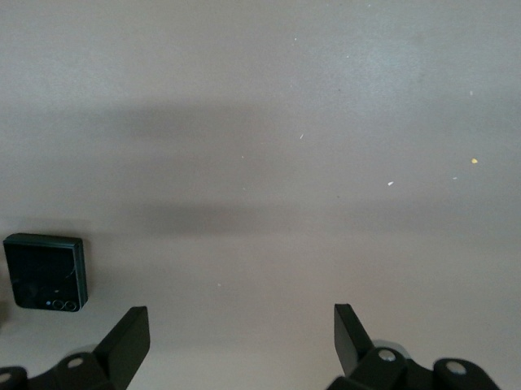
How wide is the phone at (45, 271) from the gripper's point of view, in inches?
That'd be about 3.0 in.
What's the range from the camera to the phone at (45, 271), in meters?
It's roughly 0.325 m from the lens.
